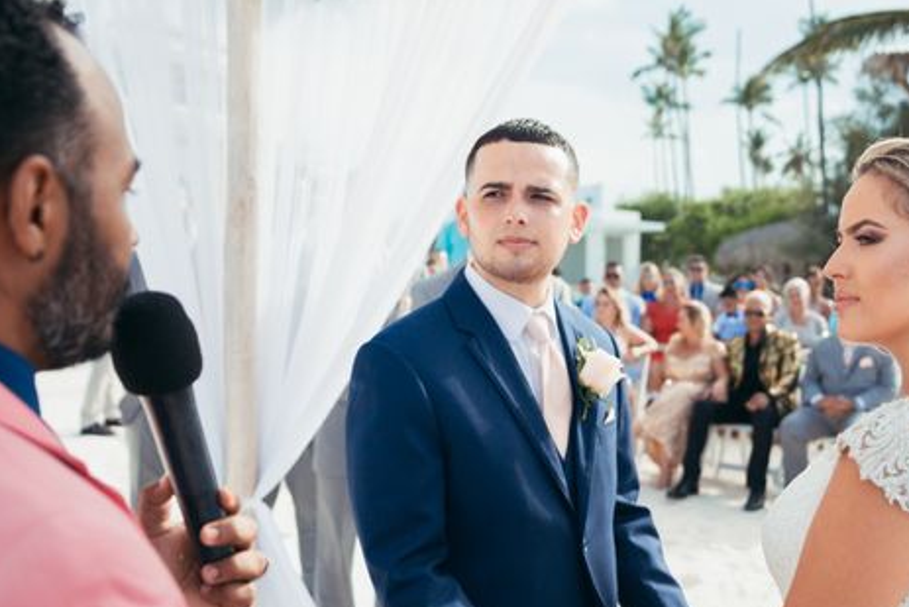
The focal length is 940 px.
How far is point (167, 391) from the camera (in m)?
1.268
